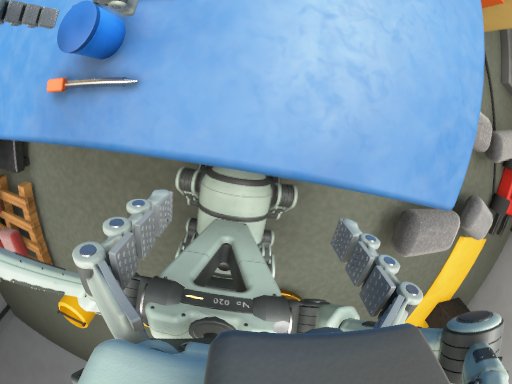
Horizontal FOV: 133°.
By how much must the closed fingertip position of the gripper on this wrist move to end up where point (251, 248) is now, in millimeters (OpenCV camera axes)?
(-13, 138, 450)

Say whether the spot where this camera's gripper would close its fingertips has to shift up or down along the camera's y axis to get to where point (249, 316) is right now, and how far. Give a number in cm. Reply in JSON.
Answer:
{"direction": "down", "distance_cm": 22.1}

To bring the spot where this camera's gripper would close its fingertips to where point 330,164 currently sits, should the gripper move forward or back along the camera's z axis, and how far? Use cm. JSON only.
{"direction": "forward", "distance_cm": 14.8}

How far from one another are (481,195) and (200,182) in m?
2.330

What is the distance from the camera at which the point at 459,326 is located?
0.453ft

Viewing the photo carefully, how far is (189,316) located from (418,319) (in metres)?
2.844

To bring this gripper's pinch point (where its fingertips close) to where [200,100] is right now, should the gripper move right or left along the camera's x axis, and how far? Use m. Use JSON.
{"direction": "left", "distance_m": 0.072}

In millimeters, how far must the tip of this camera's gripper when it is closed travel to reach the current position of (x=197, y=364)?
117

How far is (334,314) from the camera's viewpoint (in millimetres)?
346

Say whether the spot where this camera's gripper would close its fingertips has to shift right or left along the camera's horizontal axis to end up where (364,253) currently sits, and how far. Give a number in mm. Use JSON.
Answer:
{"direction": "right", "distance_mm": 61}

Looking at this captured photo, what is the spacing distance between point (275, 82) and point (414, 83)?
0.222m

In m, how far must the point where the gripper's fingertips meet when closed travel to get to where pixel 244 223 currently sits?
0.586

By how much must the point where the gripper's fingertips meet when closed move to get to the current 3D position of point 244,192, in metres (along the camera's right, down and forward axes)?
(-0.037, -0.018, 0.551)

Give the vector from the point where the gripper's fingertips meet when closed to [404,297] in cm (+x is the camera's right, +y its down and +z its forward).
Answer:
(6.7, 2.9, -7.3)

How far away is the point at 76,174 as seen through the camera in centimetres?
115.1

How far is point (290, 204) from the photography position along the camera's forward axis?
2.657 feet

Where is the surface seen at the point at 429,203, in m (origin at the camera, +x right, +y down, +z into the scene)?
(0.327, 0.022, 0.326)

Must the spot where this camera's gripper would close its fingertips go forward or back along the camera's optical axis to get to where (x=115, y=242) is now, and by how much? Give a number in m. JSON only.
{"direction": "back", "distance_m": 0.067}

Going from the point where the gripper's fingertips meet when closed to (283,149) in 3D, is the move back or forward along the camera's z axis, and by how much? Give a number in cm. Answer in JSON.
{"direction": "forward", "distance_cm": 14.0}

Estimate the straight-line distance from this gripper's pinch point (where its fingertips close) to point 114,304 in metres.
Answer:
0.107
